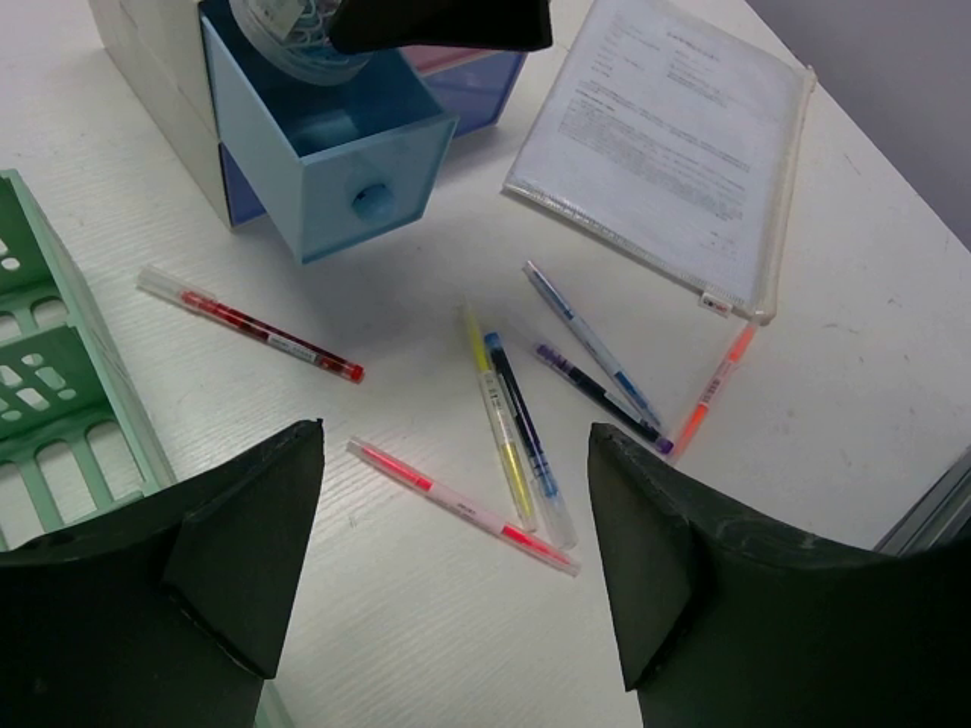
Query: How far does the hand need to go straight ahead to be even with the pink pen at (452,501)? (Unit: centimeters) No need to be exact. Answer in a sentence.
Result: Along the gripper's pointing direction, the pink pen at (452,501) lies ahead of the fingertips by 8 cm.
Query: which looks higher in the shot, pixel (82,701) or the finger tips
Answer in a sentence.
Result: In the shot, the finger tips appear higher than pixel (82,701).
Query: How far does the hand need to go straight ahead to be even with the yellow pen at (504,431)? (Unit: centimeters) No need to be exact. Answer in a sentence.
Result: Along the gripper's pointing direction, the yellow pen at (504,431) lies ahead of the fingertips by 12 cm.
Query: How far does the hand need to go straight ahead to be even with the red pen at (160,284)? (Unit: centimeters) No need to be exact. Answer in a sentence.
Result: Along the gripper's pointing direction, the red pen at (160,284) lies ahead of the fingertips by 17 cm.
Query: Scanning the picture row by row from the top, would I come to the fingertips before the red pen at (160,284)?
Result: Nope.
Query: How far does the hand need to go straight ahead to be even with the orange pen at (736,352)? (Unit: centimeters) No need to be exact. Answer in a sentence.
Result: Along the gripper's pointing direction, the orange pen at (736,352) lies ahead of the fingertips by 21 cm.
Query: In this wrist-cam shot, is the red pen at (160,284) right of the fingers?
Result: Nope.
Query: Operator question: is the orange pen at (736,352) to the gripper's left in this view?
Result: Nope.
